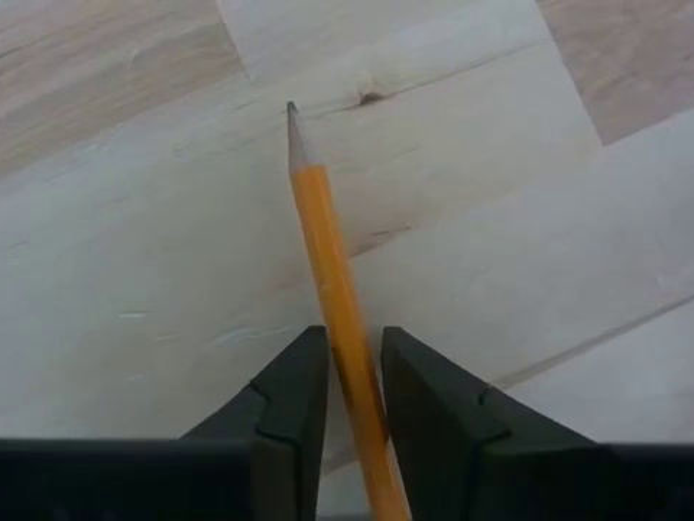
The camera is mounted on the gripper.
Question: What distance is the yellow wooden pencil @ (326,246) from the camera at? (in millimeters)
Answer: 100 millimeters.

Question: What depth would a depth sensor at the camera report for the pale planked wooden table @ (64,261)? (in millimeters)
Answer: 103 millimeters.

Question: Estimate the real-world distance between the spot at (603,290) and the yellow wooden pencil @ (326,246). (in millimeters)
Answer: 69 millimeters.

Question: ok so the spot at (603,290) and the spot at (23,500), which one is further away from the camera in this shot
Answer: The spot at (603,290).

